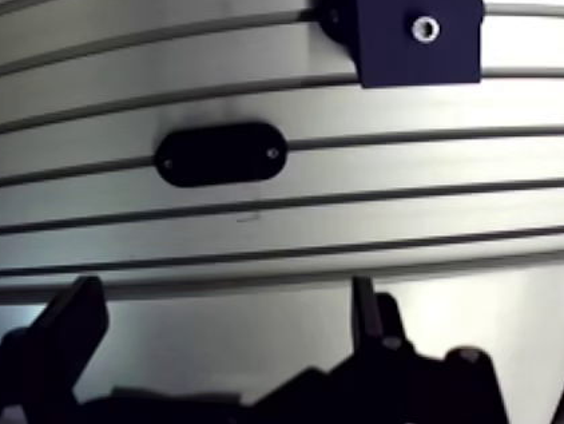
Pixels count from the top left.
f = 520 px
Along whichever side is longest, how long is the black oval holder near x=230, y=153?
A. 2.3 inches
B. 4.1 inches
B
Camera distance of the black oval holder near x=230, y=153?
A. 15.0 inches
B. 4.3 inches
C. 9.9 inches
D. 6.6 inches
A
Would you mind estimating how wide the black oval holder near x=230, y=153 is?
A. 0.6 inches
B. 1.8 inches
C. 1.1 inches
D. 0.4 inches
B
